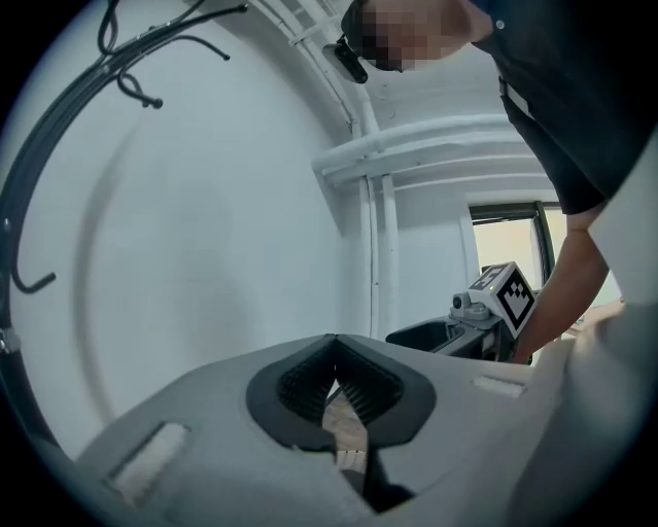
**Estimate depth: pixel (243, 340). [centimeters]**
59.2 centimeters

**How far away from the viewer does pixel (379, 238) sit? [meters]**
1.224 meters

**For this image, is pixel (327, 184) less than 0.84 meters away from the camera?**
no

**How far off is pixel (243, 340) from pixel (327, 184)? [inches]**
51.2 inches

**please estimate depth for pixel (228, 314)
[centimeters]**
55.1 centimeters

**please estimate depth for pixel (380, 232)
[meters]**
1.225 meters

